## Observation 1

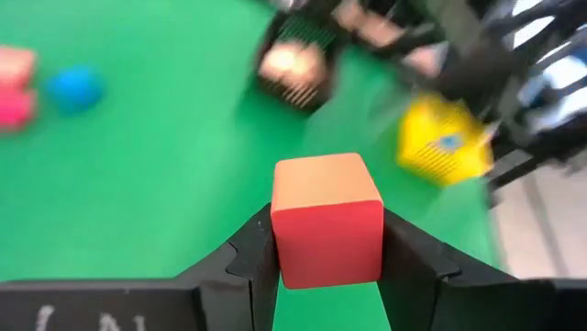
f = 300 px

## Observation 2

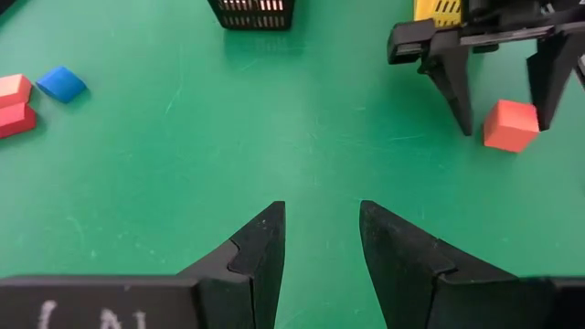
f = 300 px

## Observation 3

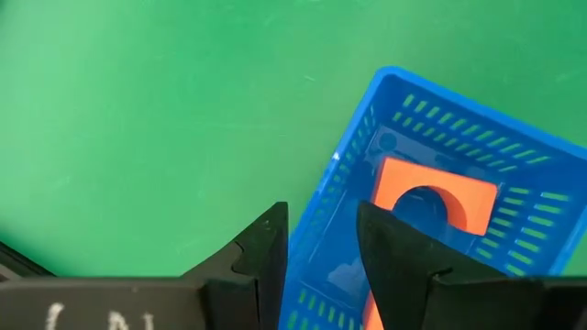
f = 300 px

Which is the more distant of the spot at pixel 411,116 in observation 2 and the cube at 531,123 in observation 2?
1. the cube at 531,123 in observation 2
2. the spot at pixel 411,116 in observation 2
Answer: 2
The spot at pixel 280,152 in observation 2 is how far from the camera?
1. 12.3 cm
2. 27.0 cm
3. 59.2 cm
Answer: 2
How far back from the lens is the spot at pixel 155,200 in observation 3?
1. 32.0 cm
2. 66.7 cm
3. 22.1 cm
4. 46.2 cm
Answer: 3
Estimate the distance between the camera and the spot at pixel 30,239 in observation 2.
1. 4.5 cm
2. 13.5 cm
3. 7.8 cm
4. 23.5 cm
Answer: 4
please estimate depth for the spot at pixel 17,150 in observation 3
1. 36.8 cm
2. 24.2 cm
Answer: 2
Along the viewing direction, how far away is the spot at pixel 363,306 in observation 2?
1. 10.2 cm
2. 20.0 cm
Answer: 2
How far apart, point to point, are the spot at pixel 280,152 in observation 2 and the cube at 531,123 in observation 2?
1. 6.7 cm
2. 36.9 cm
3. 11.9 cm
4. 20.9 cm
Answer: 4
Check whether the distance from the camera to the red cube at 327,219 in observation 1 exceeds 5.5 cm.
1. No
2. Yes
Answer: 2
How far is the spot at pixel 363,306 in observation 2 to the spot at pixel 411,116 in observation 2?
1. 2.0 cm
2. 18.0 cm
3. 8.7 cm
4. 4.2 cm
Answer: 2
